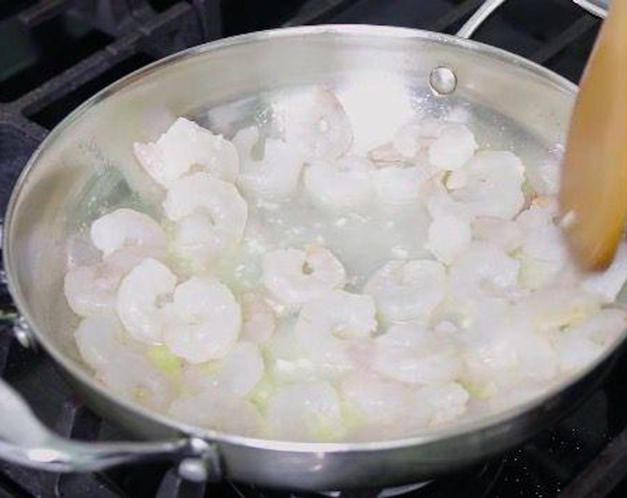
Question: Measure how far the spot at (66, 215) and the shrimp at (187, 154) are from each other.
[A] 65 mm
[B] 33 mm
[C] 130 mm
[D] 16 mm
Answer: [A] 65 mm

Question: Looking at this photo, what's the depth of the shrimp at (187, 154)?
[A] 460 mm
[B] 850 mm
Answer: [B] 850 mm

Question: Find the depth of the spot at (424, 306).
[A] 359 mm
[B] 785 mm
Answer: [B] 785 mm

